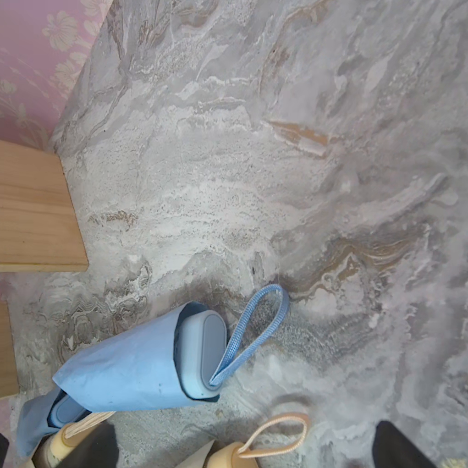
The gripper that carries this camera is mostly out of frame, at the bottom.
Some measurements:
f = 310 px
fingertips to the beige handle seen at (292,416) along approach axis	2.5 inches
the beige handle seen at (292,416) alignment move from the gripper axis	1.2 inches to the right, 2.6 inches down
